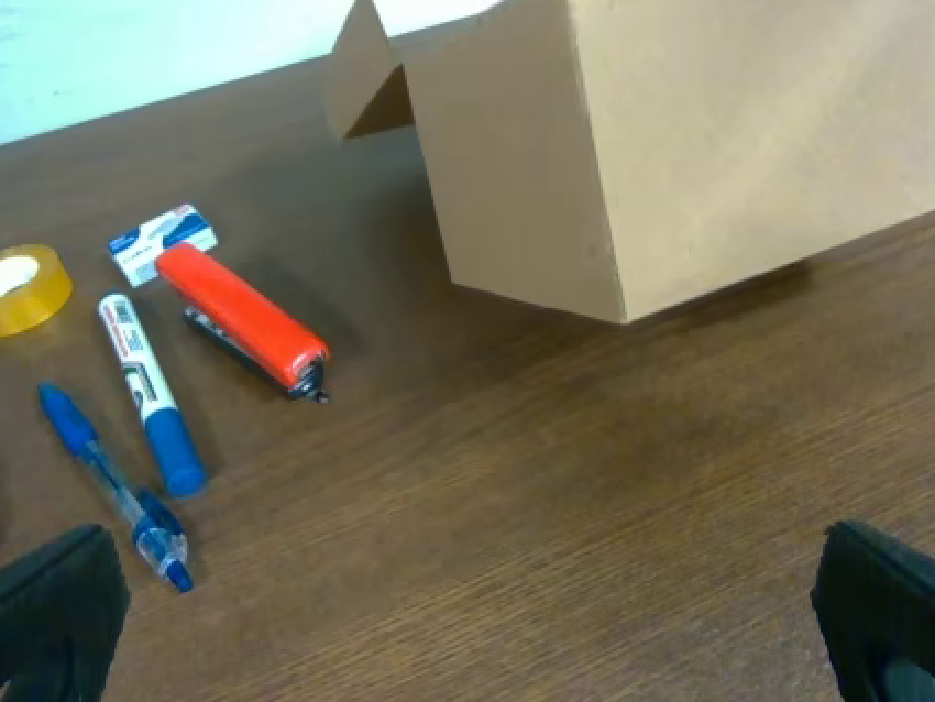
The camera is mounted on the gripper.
[request] How far must I translate sideways so my jaws align with the yellow tape roll near 9,291 (centimeters)? A rough figure will do. Write numbers in words.
[reply] twenty-four centimetres left
[request] how much left or right till im lined up with the blue pen near 157,535
In centimeters, please. A rough figure will do. Write numbers in words.
[reply] twelve centimetres left
[request] side-to-side offset of the box near 700,111 from fingertips
In centimeters, please. A rough figure will do. Write numbers in words.
[reply] seven centimetres right
[request] Would the hand remain short of the blue pen near 157,535 following a 20 centimetres forward move along its axis? Write 1 for yes and 0 for no.
[reply] 0
[request] Give the along-axis distance from the fingertip plane to the box near 700,111. In centimeters, please. A rough figure will do. Write numbers in words.
[reply] fifteen centimetres
